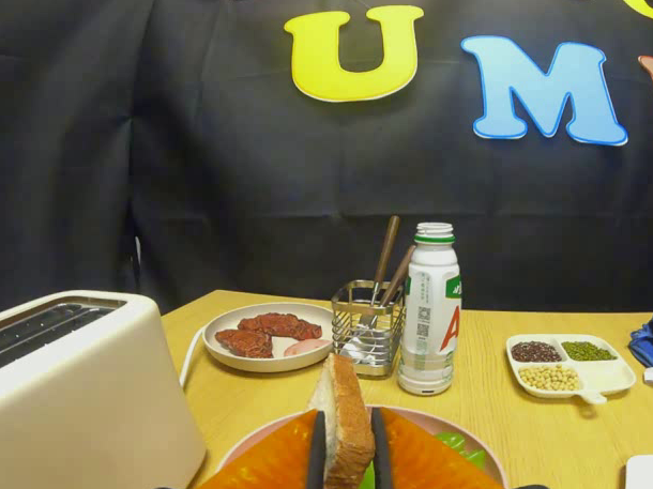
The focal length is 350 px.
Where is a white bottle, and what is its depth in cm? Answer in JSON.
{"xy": [429, 309], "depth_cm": 32.0}
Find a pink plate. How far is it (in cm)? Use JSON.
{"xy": [477, 454], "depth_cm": 19.5}
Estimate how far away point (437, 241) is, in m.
0.31
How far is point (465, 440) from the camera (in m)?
0.21
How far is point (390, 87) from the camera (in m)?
0.61
